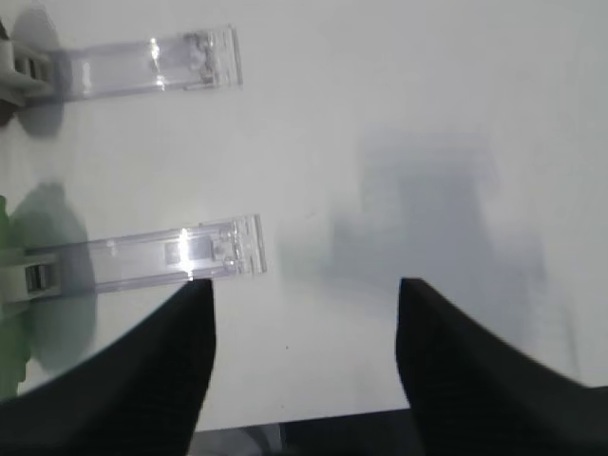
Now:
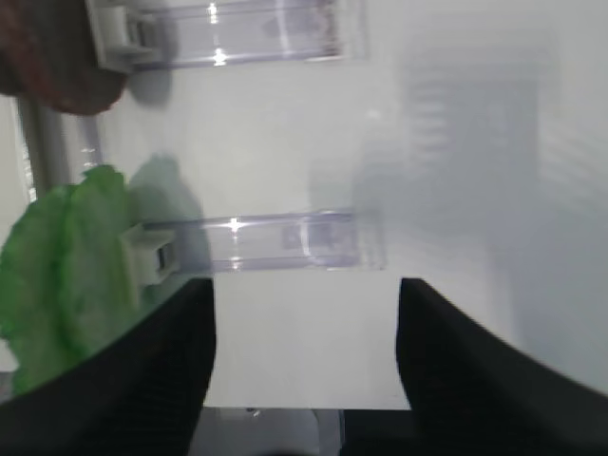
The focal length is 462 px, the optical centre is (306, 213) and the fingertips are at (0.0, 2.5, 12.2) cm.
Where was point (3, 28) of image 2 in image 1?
out of view
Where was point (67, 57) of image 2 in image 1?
out of view
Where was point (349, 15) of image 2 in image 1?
[223, 49]
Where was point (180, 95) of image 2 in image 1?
[70, 126]
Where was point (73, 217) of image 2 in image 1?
out of view
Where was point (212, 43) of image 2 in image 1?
[102, 77]
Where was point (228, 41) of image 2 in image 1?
[117, 75]
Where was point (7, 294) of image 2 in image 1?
out of view
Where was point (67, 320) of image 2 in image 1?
out of view
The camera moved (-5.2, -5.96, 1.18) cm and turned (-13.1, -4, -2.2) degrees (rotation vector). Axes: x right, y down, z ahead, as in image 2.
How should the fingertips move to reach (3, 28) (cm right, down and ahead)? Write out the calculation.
In image 1: out of view, so can't triangulate
Estimated depth: about 18.1 cm
Right of the camera = (x - centre x) * depth / focal length = (3 - 306) * 18.1 / 462 = -11.9 cm
Down from the camera = (y - centre y) * depth / focal length = (28 - 213) * 18.1 / 462 = -7.2 cm
From the fingertips = (right, down, depth) - fingertips = (-11.9, -7.2, 18.1) - (0.0, 2.5, 12.2) = (-11.9, -9.7, 5.9) cm
Is that point where the fingertips would close? no
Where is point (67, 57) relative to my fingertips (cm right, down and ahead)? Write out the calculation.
In image 1: out of view, so can't triangulate
Estimated depth: about 20.9 cm
Right of the camera = (x - centre x) * depth / focal length = (67 - 306) * 20.9 / 462 = -10.8 cm
Down from the camera = (y - centre y) * depth / focal length = (57 - 213) * 20.9 / 462 = -7.1 cm
From the fingertips = (right, down, depth) - fingertips = (-10.8, -7.1, 20.9) - (0.0, 2.5, 12.2) = (-10.8, -9.6, 8.7) cm
Is that point where the fingertips would close? no
